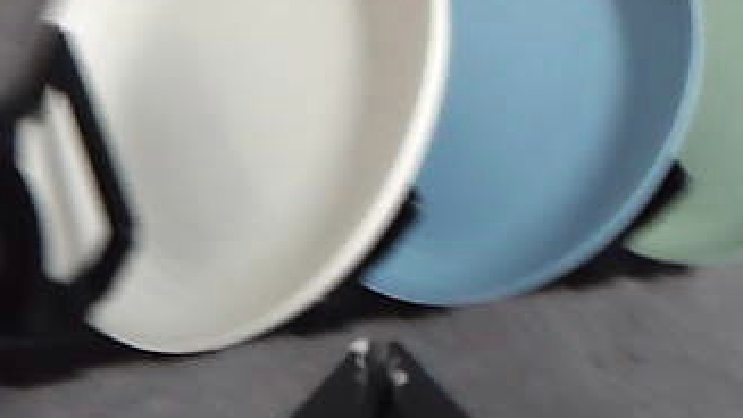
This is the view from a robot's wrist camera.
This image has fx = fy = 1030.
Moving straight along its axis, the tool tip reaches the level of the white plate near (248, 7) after 11 in.
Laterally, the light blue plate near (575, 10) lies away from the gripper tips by 3 in right.
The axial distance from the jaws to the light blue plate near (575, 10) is 13 in.
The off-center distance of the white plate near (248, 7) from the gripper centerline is 2 in left.
